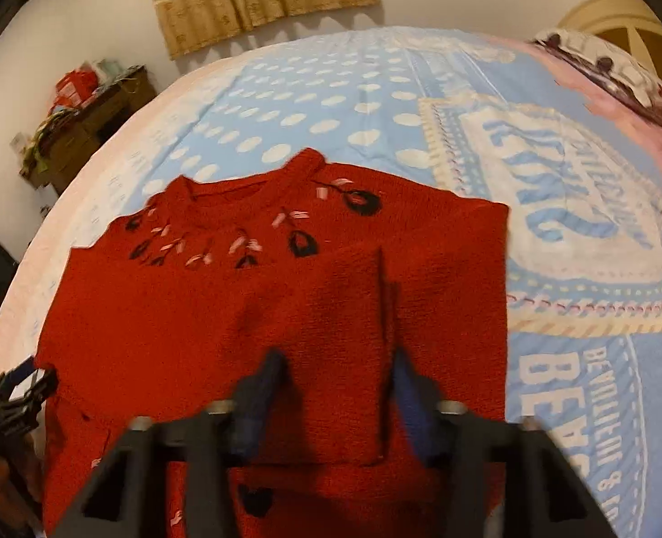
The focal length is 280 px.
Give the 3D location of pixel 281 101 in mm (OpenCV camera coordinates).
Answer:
(-73, -246, 351)

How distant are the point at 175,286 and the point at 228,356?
72mm

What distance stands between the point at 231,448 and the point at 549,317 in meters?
0.17

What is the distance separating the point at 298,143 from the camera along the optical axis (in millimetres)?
260

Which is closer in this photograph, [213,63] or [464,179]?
[464,179]

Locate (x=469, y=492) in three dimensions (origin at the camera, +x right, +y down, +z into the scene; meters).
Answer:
(0.029, 0.046, 0.038)

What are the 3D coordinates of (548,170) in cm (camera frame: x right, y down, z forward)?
(19.4, -9.1, 18.2)

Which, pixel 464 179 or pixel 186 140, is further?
pixel 186 140

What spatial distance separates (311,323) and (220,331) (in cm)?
5.0

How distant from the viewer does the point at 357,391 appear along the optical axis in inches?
3.79

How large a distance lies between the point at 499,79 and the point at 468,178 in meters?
0.31

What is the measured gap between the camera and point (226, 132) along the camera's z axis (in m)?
0.33

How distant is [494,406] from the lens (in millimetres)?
88

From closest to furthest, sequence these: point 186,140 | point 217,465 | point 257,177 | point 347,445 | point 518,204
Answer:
point 217,465 → point 347,445 → point 518,204 → point 257,177 → point 186,140

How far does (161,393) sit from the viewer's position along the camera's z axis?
0.12 meters

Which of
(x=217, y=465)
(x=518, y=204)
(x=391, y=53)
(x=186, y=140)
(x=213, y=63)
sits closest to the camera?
(x=217, y=465)

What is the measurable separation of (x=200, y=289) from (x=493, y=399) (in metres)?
0.16

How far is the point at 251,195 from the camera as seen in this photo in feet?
0.72

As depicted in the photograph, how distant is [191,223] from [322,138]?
148 mm

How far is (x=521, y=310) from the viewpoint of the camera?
0.430 ft

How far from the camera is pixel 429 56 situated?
398mm

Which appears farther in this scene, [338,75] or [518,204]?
[338,75]

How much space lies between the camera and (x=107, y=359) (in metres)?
0.13
